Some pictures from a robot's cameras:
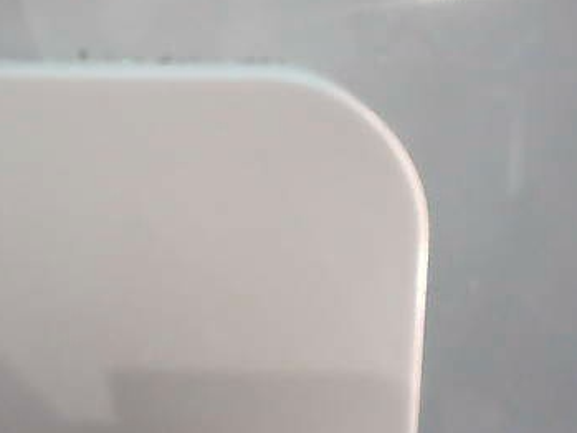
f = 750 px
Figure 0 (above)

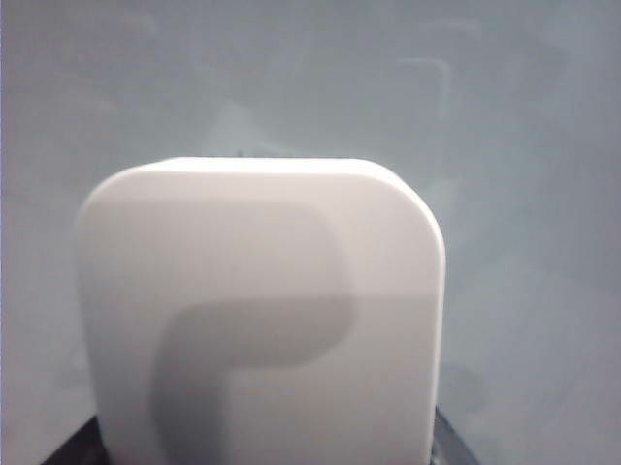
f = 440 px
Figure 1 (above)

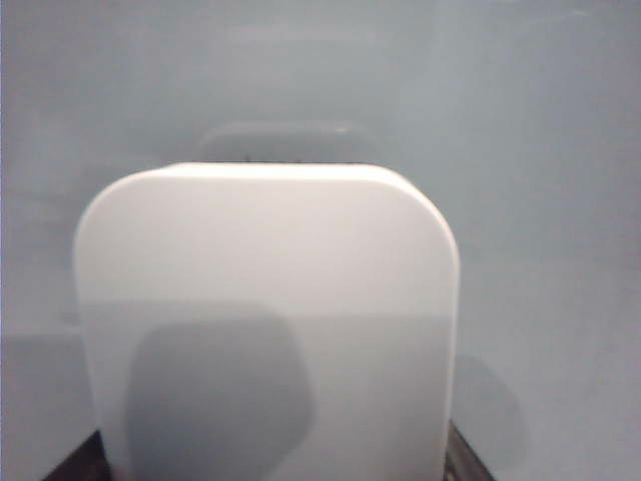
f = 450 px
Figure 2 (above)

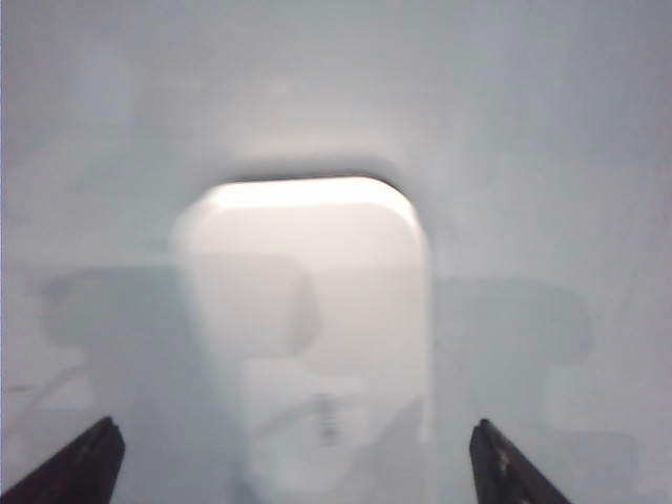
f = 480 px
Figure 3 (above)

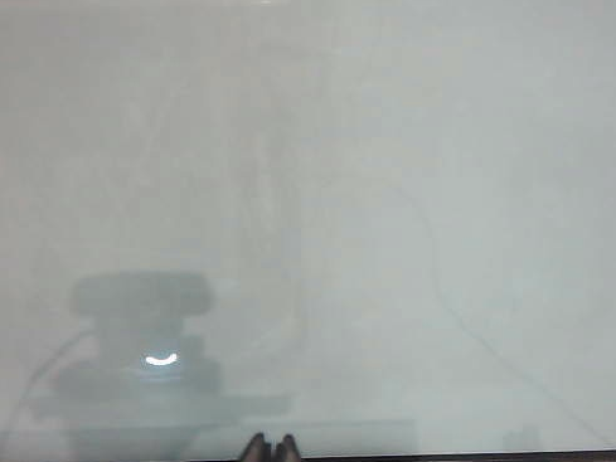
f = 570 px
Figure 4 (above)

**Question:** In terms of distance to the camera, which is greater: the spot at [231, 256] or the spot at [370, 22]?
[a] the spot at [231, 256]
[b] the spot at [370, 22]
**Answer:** [a] the spot at [231, 256]

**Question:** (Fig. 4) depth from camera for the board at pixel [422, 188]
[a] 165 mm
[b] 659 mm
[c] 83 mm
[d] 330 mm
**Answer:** [d] 330 mm

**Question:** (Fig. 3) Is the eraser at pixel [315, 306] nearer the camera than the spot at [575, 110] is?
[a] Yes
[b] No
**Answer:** [b] No

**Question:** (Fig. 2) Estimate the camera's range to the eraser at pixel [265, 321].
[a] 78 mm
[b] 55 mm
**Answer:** [a] 78 mm

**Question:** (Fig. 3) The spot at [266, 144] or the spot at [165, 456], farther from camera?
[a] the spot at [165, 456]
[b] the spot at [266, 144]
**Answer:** [a] the spot at [165, 456]

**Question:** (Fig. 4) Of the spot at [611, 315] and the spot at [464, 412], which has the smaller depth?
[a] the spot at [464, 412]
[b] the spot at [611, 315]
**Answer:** [b] the spot at [611, 315]

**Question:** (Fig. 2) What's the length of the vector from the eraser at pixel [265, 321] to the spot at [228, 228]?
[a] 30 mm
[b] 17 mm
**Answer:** [b] 17 mm

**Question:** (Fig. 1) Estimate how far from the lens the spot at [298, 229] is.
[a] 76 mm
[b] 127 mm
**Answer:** [a] 76 mm

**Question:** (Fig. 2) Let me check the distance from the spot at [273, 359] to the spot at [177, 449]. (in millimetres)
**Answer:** 26 mm

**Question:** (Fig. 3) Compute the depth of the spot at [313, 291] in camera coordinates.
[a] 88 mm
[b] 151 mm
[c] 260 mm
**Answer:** [b] 151 mm

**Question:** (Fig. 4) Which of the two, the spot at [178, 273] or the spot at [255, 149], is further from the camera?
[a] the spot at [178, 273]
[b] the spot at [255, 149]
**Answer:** [a] the spot at [178, 273]

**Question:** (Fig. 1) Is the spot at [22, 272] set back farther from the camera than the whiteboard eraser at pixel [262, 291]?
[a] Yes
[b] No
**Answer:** [a] Yes

